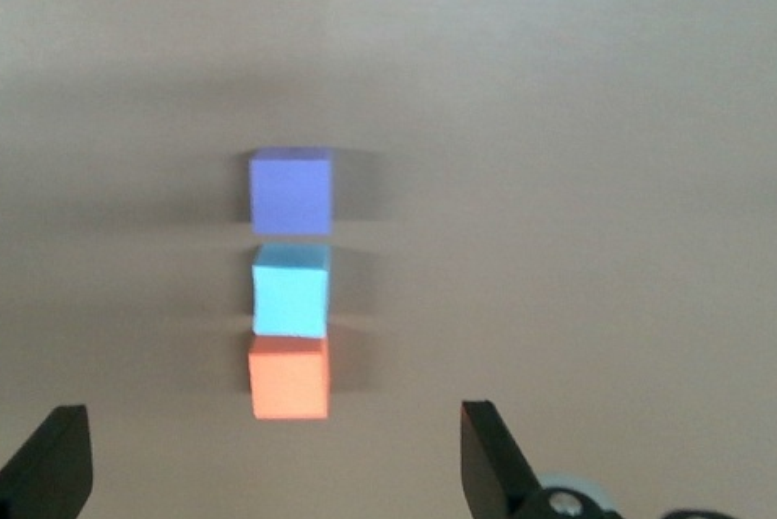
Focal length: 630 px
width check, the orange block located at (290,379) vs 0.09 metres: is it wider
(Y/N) N
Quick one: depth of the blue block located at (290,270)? 0.505 metres
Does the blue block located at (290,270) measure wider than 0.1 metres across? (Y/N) N
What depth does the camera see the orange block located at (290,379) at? 0.526 metres
